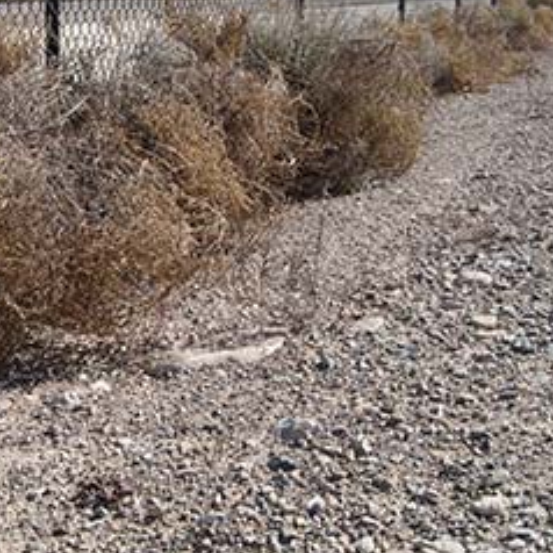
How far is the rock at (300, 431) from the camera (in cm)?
337.7
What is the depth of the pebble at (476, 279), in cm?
503.1
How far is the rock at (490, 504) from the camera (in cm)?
289.2
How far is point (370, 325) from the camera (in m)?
4.387
